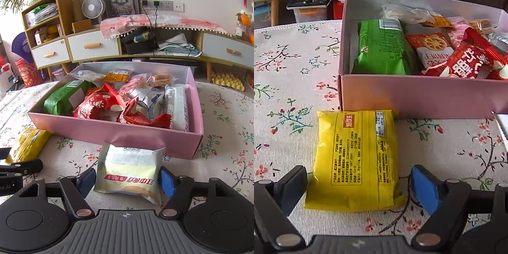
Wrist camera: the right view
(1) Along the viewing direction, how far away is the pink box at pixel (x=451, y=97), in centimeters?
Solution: 17.9 cm
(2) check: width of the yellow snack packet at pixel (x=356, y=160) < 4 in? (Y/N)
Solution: Y
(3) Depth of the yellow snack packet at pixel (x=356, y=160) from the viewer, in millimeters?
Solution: 147 mm
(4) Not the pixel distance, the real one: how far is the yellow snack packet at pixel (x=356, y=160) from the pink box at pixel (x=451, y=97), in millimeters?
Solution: 93 mm
